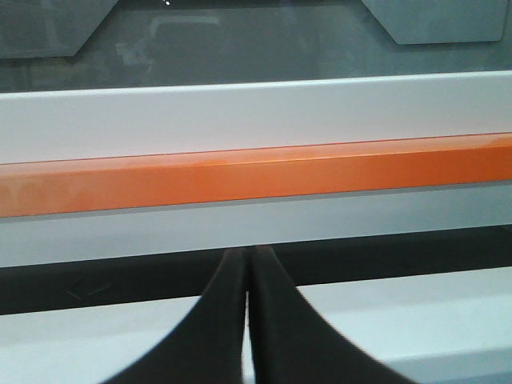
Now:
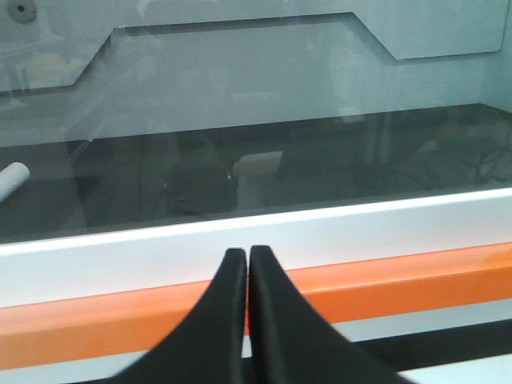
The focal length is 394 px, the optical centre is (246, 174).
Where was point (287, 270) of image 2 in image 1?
[286, 146]
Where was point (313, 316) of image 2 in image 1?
on the gripper
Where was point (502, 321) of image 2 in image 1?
[509, 225]
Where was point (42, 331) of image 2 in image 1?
[27, 177]
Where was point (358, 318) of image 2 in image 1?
[358, 190]
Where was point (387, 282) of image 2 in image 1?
[390, 152]
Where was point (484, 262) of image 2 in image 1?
[491, 143]
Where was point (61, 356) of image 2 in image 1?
[45, 208]
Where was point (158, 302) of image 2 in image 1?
[150, 161]
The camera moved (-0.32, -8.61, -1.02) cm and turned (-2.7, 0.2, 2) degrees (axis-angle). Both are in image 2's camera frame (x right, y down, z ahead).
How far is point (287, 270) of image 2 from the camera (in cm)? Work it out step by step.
Match in image 1: (286, 146)
Lens distortion: small
Corrected for the turn = (286, 146) rotated by (2.7, -0.2, -2) degrees = (283, 126)
Shift in y = 126 − 270 = -144 px
Pixels from centre = 126 − 174 = -48 px
Depth = (focal length × move down − pixels from centre × move ahead) / shift = (394 × (-8.61) − (-48) × (-1.02)) / (-144) = (-3392.34 − 48.96) / (-144) = -3441.3 / (-144) = 23.9 cm
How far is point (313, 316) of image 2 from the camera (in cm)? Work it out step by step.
Match in image 1: it moves with the camera, so can't triangulate
Depth ≈ 7.9 cm
